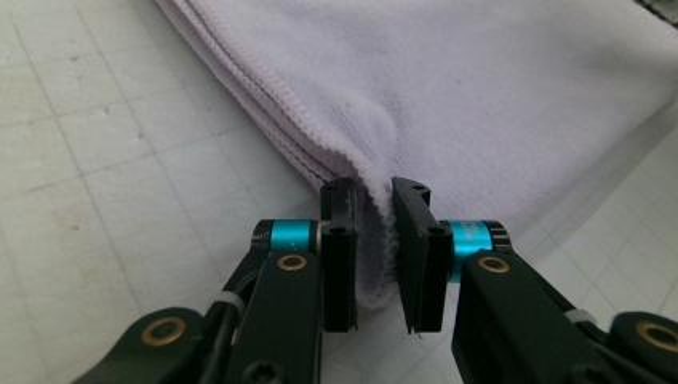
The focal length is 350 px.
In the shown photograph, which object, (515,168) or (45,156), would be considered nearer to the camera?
(45,156)

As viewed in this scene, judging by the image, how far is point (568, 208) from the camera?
155 millimetres

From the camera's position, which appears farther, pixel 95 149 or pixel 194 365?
pixel 95 149

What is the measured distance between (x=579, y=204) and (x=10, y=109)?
0.219m

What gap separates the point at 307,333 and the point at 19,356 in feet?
0.227

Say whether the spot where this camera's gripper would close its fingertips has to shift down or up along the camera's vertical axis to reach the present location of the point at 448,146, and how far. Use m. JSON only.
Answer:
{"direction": "up", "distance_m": 0.026}

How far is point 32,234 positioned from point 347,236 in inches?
3.19

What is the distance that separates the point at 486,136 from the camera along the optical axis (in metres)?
0.154

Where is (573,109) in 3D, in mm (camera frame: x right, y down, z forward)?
(129, -45, 189)

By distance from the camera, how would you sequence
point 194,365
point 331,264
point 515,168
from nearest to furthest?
point 194,365 < point 331,264 < point 515,168

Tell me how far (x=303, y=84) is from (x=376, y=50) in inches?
2.25

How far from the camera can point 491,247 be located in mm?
77

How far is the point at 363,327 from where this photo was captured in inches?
3.94

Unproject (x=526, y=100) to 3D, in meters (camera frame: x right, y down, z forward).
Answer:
(0.099, -0.048, 0.182)

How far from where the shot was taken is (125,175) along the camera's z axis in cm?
10.2

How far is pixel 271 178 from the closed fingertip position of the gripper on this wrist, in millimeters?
35

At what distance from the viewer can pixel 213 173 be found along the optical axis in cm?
11.2

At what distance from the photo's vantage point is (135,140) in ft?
0.358

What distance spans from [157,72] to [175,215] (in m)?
0.059

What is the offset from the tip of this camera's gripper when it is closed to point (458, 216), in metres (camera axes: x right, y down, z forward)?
(0.030, 0.001, 0.002)

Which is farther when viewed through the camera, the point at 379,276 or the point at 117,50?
the point at 117,50

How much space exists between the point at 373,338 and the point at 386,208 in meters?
0.039

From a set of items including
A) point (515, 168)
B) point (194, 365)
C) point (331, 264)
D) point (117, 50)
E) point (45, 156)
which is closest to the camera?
point (194, 365)

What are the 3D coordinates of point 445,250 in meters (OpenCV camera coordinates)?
(0.022, 0.012, 0.072)

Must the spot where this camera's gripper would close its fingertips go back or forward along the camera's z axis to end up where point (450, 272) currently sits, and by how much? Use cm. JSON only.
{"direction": "back", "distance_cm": 3.9}

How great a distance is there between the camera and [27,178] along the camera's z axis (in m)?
0.094

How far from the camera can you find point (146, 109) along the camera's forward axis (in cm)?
11.6
